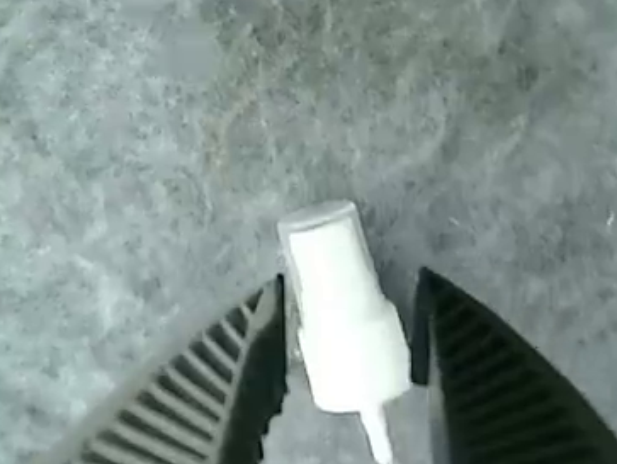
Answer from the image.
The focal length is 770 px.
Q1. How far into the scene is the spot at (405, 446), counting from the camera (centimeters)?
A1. 17.5 cm

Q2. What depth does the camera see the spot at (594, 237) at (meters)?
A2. 0.159 m

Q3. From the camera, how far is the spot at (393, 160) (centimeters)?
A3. 16.1 cm

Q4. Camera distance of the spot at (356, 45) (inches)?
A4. 6.2 in

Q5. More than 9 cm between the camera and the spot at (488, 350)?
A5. yep

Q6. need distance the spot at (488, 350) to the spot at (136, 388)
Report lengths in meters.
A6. 0.049 m

